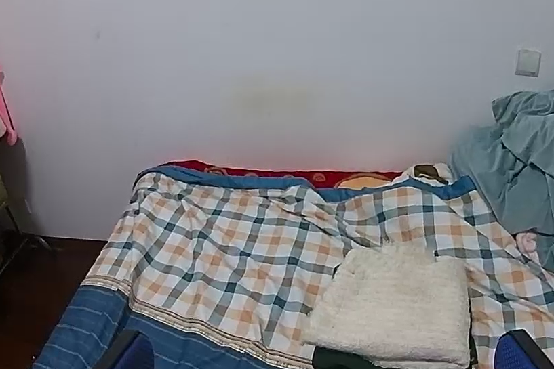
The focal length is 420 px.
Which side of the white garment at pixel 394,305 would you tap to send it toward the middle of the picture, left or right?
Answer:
right
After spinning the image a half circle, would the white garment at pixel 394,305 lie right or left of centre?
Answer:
left
